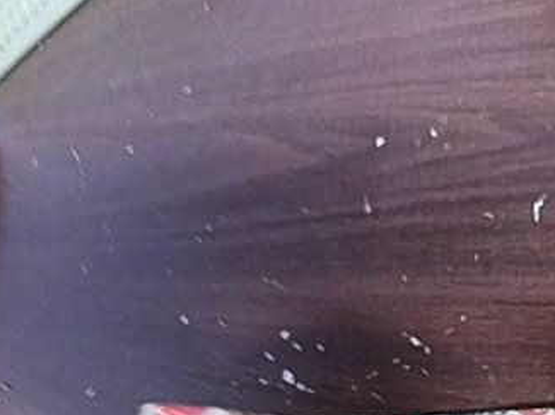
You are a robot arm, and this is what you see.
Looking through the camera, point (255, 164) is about 0.247 meters away.
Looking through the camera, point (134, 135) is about 0.320 meters away.
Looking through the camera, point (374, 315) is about 0.187 meters away.
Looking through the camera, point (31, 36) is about 0.479 meters away.
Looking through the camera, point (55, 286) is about 0.319 meters away.
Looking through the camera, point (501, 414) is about 0.143 meters away.
